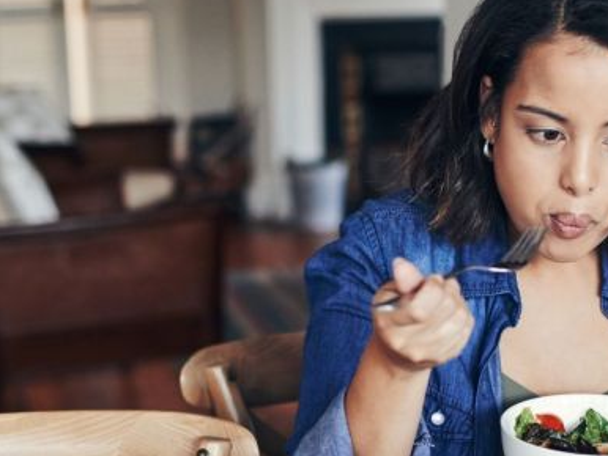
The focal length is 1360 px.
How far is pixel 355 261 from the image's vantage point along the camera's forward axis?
1234mm

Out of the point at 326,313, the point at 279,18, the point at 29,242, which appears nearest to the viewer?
the point at 326,313

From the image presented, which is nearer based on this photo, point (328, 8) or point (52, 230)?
point (52, 230)

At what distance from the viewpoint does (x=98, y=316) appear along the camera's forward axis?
3.70 m

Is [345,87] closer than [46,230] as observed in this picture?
No

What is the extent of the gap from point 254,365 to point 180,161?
6.45m

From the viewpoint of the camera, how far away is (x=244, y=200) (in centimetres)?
804

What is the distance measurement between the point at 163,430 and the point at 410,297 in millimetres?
396

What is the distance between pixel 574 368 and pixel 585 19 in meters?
0.33

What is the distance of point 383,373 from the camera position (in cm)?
102

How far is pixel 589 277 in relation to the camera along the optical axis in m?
1.30

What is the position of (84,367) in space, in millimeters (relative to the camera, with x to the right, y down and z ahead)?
(-595, 379, 3718)

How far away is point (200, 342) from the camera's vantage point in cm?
384

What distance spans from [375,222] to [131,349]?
2581 mm

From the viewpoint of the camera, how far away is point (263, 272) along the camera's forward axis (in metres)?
6.32

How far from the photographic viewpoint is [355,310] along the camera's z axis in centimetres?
118

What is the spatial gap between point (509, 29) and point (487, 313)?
10.2 inches

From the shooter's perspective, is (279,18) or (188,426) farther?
(279,18)

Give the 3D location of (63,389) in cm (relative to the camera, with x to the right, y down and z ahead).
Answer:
(-81, 54, 462)

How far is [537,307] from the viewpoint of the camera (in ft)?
4.18

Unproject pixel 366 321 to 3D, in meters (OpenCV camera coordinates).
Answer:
(0.05, 0.08, 1.17)

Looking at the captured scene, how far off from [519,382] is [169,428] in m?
0.32

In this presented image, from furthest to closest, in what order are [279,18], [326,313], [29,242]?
1. [279,18]
2. [29,242]
3. [326,313]
